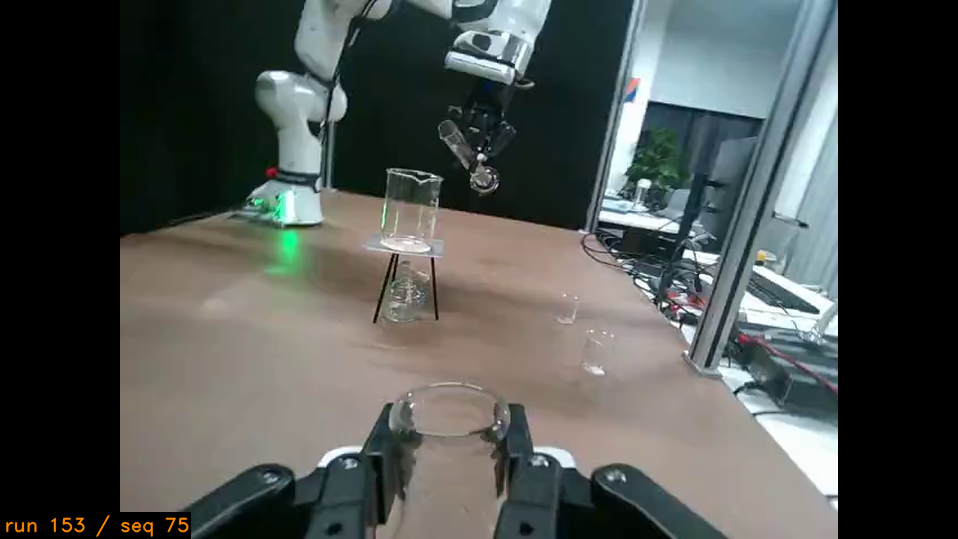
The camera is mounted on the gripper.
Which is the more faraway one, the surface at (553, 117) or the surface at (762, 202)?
surface at (553, 117)

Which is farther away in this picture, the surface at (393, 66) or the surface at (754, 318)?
surface at (393, 66)

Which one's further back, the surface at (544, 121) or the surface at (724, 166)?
surface at (544, 121)

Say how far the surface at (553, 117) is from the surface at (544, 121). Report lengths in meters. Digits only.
0.04

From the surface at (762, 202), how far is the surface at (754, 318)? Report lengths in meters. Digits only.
0.37

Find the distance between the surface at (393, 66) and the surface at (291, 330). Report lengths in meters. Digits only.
1.40

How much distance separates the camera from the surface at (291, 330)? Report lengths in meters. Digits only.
0.65

